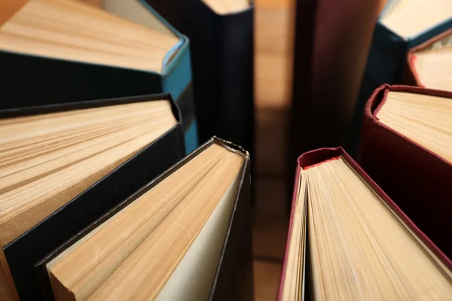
What distance is the book spine seen at x=237, y=80 from the camera at? Use a full sentence.
Answer: From where the picture was taken, the book spine seen at x=237, y=80 is about 530 mm away.
How far would I have to move to get from the book spine seen at x=237, y=80 to point x=347, y=241 in a straight line? Use a full sentence.
Answer: The vector from the book spine seen at x=237, y=80 to point x=347, y=241 has a length of 242 mm.
What is the depth value of point x=390, y=172? Use a full sentence.
Answer: From the lens, point x=390, y=172 is about 378 mm away.
